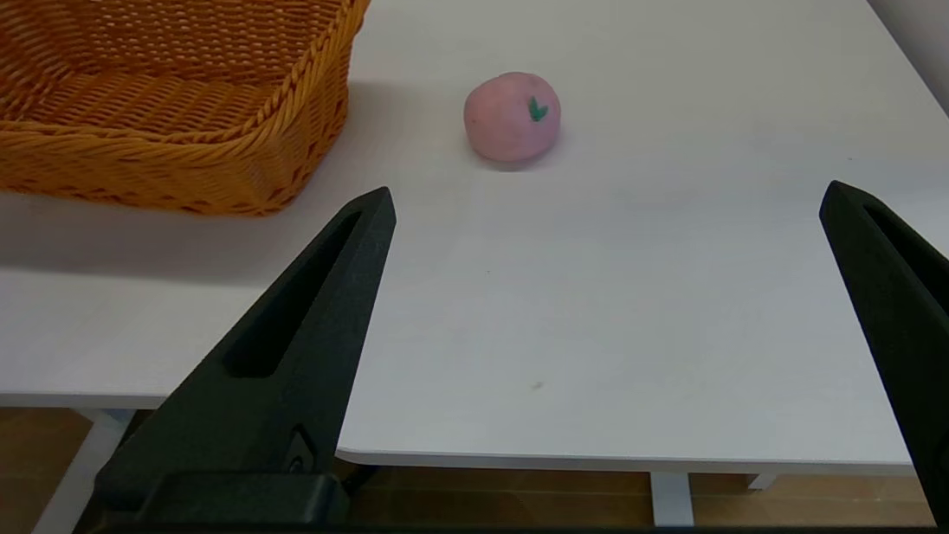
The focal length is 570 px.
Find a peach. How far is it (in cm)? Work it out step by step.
Location: (512, 117)
Opposite edges: (463, 119), (560, 119)
Size in pixels = 560 - 463 = 97 px
True size ≈ 6.2 cm
Depth = focal length * true size / size in pixels = 570 * 6.2 / 97 = 36.4 cm
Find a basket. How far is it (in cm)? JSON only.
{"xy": [174, 85], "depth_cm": 41.2}
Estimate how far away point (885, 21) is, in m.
0.530
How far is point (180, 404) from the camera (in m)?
0.072
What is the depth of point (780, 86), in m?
0.444
